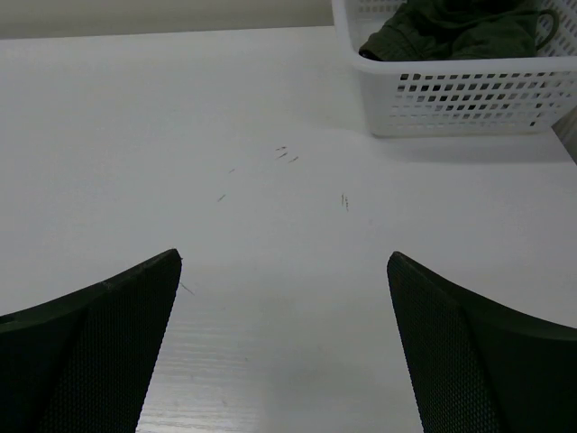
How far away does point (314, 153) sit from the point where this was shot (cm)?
36.9

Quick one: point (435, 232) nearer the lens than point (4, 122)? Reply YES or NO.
YES

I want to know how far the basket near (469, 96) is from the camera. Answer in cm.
32.7

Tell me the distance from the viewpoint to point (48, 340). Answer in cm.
7.2

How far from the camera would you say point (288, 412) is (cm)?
22.5

